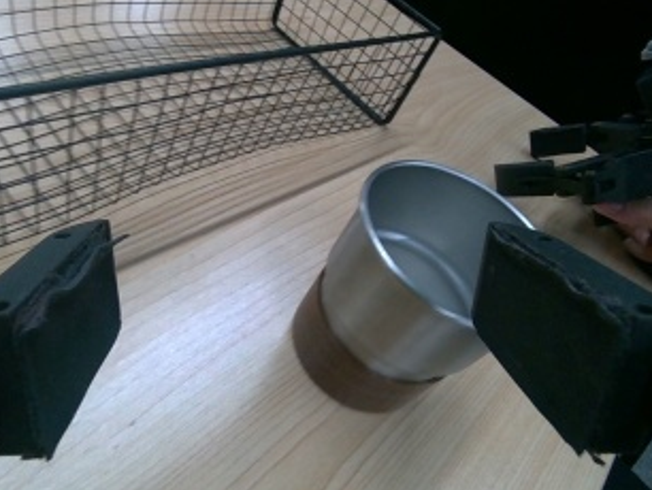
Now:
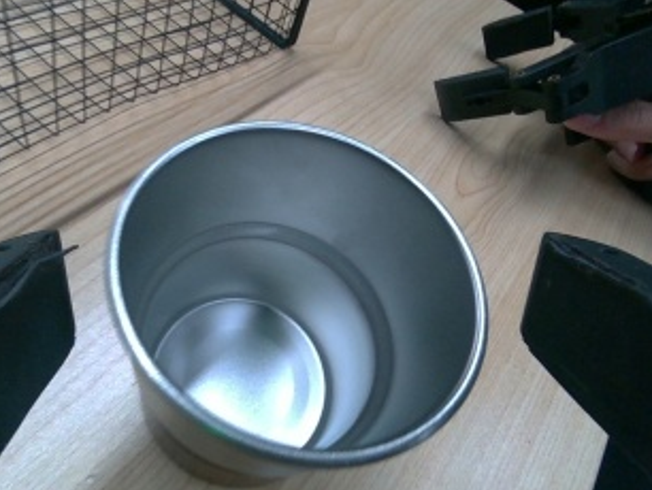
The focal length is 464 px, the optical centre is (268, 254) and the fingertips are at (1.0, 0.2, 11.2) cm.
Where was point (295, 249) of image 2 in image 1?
[417, 251]
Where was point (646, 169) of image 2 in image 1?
out of view
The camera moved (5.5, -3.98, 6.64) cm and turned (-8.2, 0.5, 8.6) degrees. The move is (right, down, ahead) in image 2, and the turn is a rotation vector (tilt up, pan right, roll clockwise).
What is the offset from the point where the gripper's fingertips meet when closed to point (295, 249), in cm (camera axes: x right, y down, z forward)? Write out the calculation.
Match in image 1: (417, 251)
Lens distortion: small
Corrected for the turn = (417, 251) rotated by (8.2, -0.5, -8.6) degrees = (408, 162)
Disparity in x = 408 − 295 = 113 px
Pixels from centre = 408 − 268 = 140 px
Depth = (focal length × move right − pixels from centre × move ahead) / disparity = (464 × 5.5 − 140 × 6.64) / 113 = (2552 − 929.6) / 113 = 1622.4 / 113 = 14.4 cm
Right of the camera = (x − centre x) × depth / focal length = (295 − 268) × 14.4 / 464 = 0.8 cm
Down from the camera = (y − centre y) × depth / focal length = (249 − 254) × 14.4 / 464 = -0.2 cm
From the fingertips = (right, down, depth) − fingertips = (0.8, -0.2, 14.4) − (1.0, 0.2, 11.2) = (-0.2, -0.4, 3.2) cm
Between the fingers? no
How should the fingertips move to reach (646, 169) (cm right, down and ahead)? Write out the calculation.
Match in image 1: out of view, so can't triangulate
Estimated depth ≈ 24.9 cm
Right of the camera ≈ 20.5 cm
Down from the camera ≈ -4.6 cm
From the fingertips = (right, down, depth) − fingertips = (20.5, -4.6, 24.9) − (1.0, 0.2, 11.2) = (19.5, -4.8, 13.7) cm
Between the fingers? no
